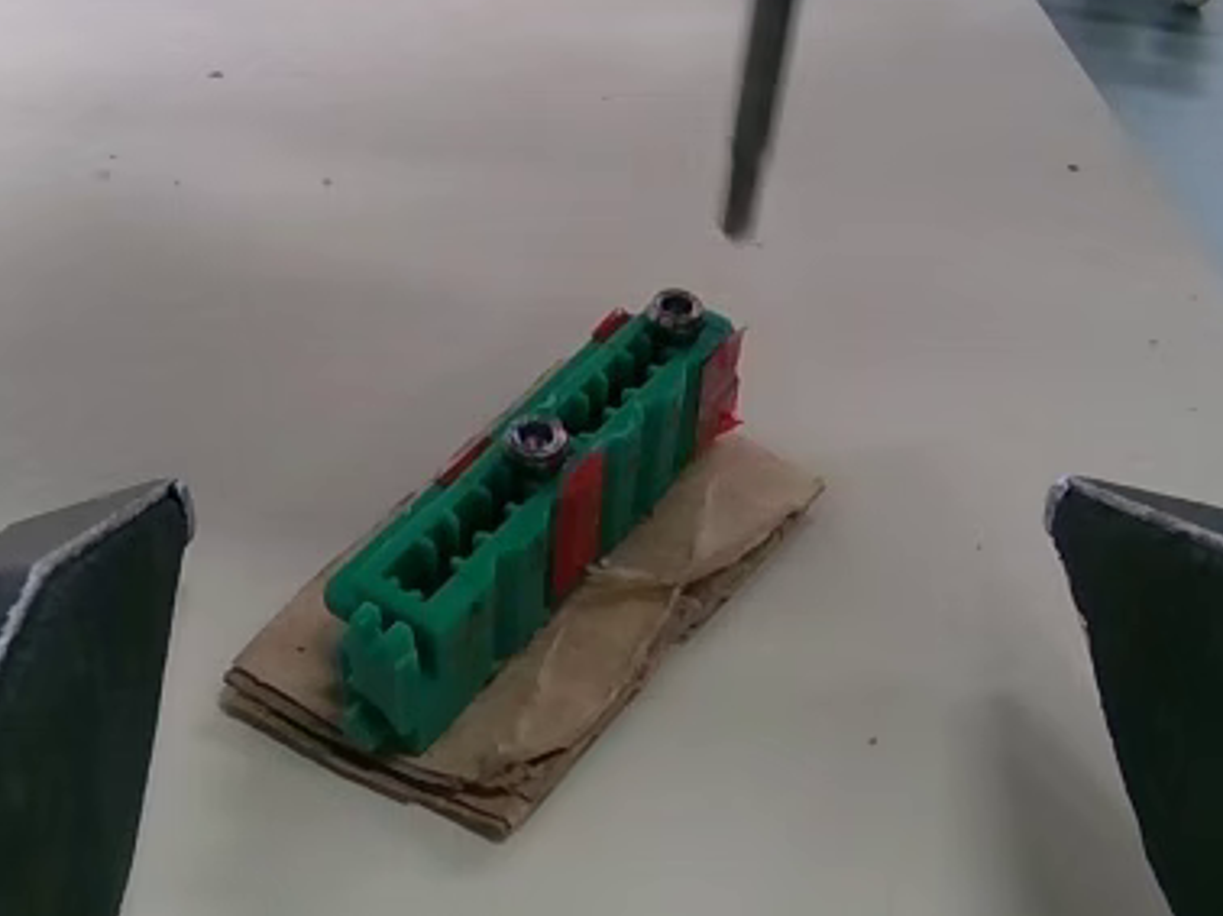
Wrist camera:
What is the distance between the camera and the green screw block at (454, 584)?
9.9 centimeters
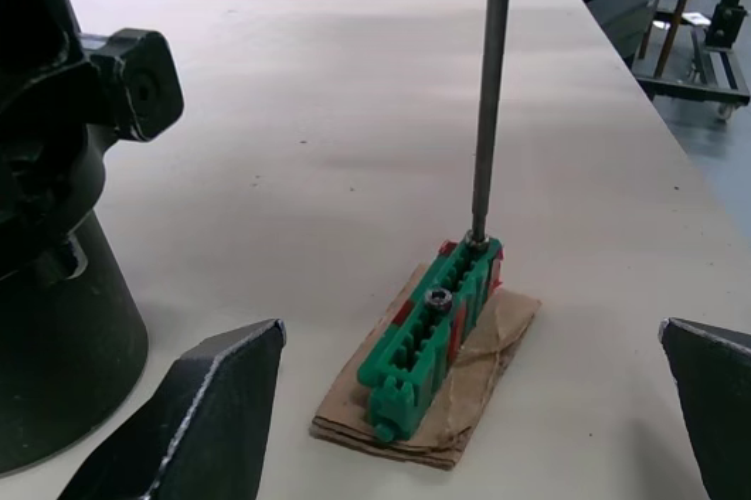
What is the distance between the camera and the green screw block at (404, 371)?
9.9 centimeters
